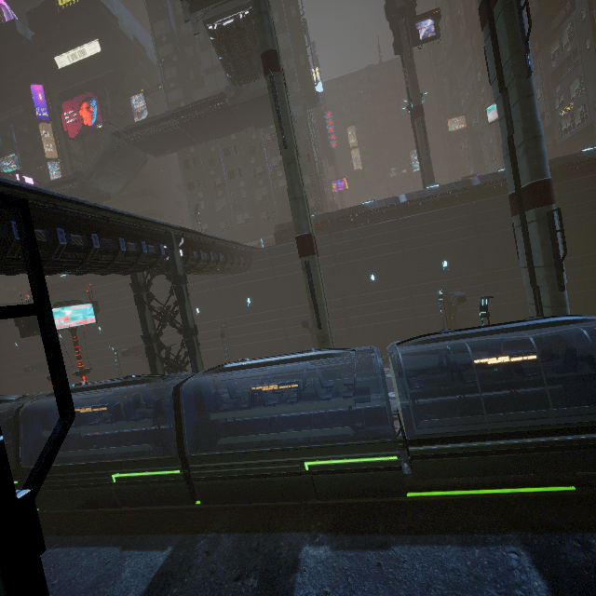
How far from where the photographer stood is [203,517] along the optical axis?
1262 cm

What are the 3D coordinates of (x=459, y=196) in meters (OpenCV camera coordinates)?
(13.78, -8.70, 25.42)

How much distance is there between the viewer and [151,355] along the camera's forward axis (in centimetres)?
1697

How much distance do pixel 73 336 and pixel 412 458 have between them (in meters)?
20.9

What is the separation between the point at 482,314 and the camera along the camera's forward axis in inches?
561

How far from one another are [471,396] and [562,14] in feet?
163

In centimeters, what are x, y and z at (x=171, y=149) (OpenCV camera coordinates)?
(-1473, -1734, 3478)

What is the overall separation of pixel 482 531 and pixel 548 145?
167 feet

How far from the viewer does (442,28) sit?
65.3m

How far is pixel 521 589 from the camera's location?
7.75 metres

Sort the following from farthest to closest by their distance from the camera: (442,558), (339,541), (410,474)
(410,474) → (339,541) → (442,558)

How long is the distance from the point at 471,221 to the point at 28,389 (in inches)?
2028

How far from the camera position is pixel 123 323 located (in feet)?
107

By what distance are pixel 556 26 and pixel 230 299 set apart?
50.6 metres

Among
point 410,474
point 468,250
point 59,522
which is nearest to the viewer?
point 410,474

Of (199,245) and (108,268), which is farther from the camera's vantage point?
(199,245)

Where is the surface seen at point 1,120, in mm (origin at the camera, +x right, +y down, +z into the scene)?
(-47931, -28668, 48156)

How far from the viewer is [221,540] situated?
36.8 ft

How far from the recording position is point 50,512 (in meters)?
14.7

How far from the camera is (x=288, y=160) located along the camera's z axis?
48.2ft

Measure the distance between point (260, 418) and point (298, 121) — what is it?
123 ft

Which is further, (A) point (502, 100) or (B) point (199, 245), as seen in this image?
(B) point (199, 245)
